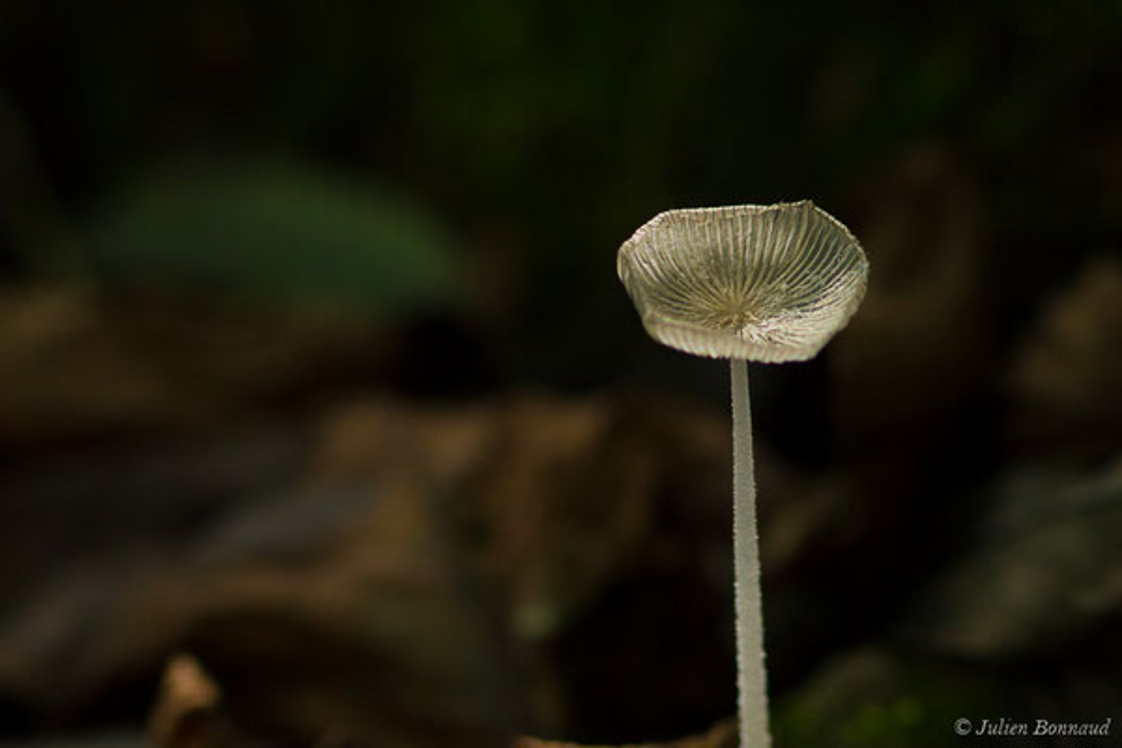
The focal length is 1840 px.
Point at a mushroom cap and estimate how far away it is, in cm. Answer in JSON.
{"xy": [745, 279], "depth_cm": 13.6}
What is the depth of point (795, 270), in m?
0.137
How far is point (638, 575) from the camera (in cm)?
20.4
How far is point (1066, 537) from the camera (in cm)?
17.6
